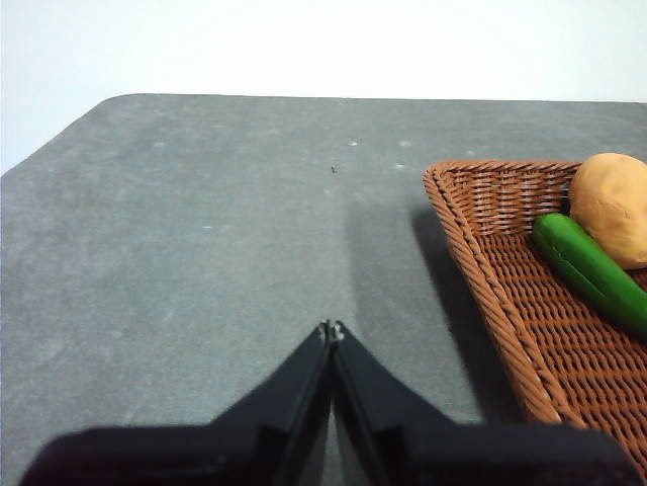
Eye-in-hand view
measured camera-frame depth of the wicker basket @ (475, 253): 27 centimeters
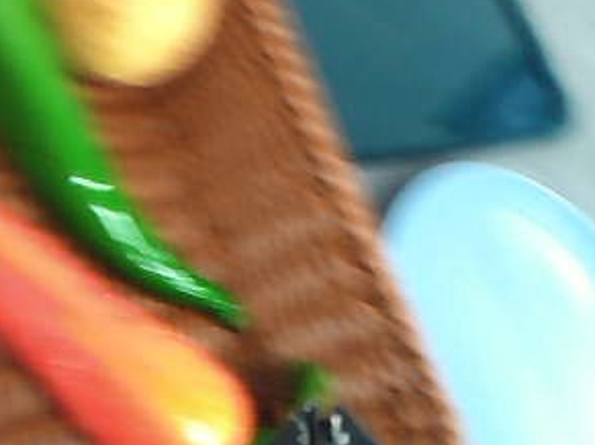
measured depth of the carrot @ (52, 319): 27 centimeters
